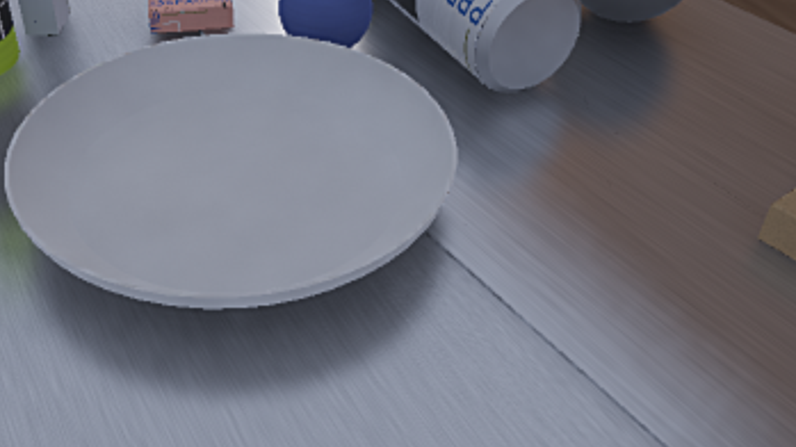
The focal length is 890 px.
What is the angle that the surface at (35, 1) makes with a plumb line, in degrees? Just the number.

0

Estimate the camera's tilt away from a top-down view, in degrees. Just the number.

50

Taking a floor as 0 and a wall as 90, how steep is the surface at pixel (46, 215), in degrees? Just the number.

33

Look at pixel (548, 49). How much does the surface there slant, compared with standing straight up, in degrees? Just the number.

0

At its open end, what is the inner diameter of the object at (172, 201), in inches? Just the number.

6

